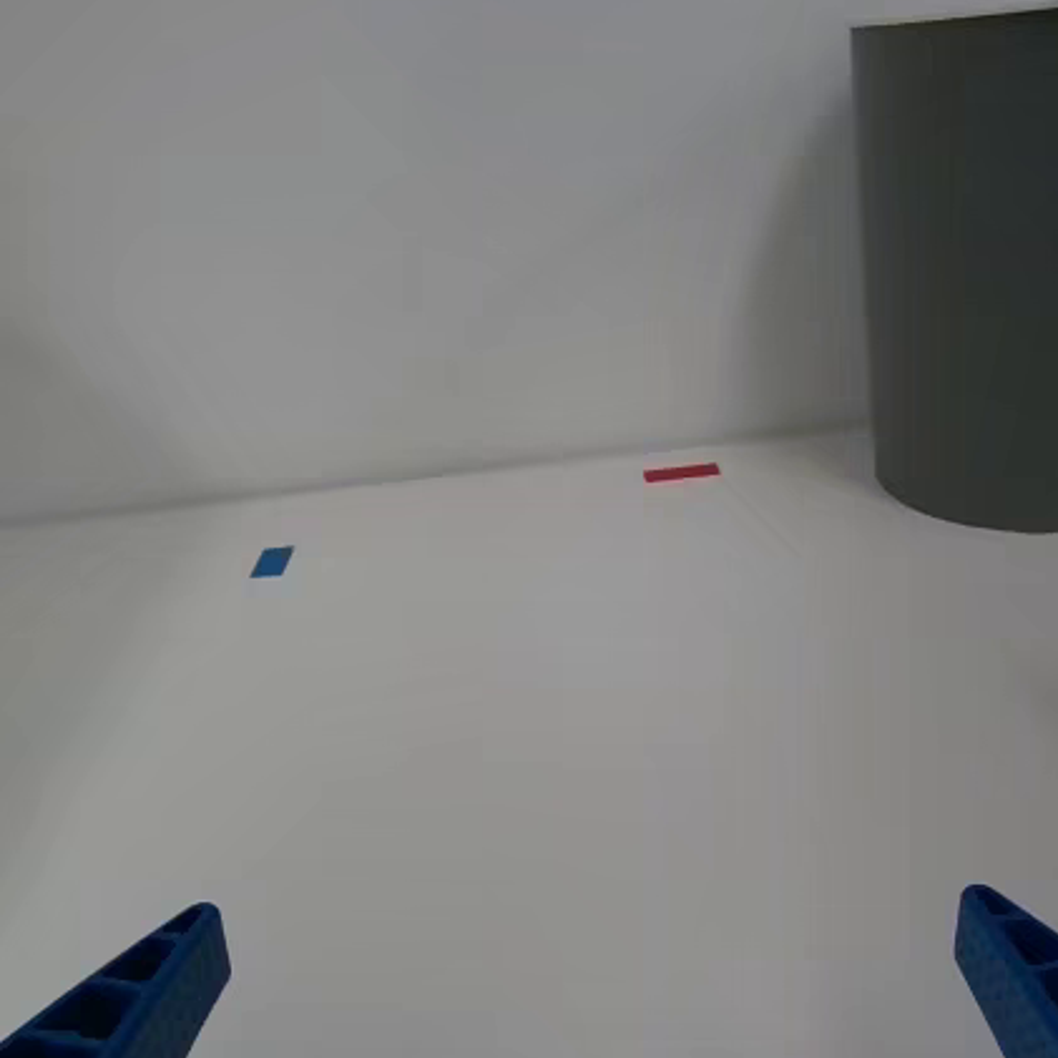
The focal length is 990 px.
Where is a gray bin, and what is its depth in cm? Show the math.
Pixel: (1036, 239)
Endpoints: (1028, 13), (1057, 529)
Span in pixels = √((1057 - 1028)² + (529 - 13)²) = 517 px
Actual span ≈ 23.1 cm
Distance from the camera = focal length · actual span / span in pixels = 990 · 23.1 / 517 = 44.2 cm
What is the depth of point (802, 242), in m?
0.577
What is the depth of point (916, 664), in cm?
40.9
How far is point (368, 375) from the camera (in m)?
0.607
